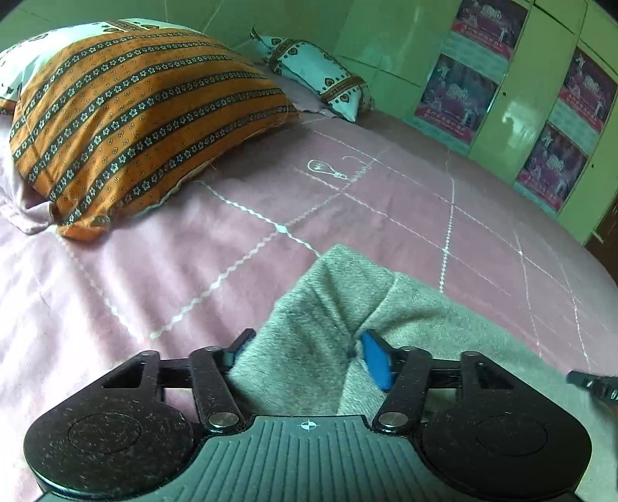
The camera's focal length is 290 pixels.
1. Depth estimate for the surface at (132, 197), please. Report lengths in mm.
196 millimetres.
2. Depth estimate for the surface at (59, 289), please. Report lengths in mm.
132 millimetres.
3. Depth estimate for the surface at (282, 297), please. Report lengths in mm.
191 millimetres.
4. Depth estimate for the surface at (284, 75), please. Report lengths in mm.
654 millimetres.
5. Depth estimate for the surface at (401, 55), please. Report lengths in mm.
1315 millimetres.
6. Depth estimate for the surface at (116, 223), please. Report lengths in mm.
194 millimetres.
